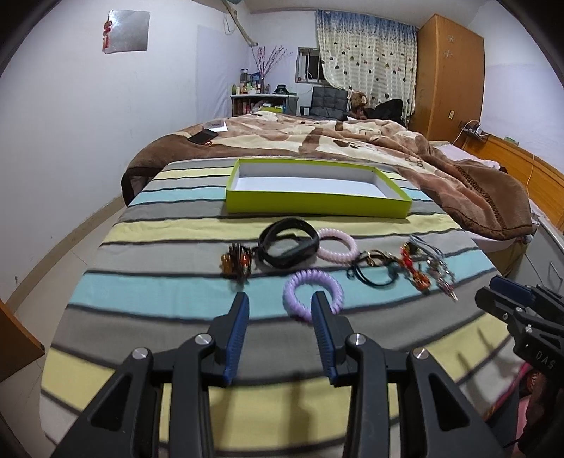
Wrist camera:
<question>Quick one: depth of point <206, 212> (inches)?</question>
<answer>11.3 inches</answer>
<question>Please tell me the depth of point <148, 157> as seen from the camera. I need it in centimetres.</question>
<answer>69.4 centimetres</answer>
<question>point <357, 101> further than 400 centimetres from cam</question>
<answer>nope</answer>
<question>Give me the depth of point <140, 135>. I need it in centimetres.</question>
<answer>125.8 centimetres</answer>
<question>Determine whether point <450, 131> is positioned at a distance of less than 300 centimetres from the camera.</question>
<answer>yep</answer>
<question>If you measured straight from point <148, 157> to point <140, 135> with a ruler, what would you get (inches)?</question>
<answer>36.2 inches</answer>
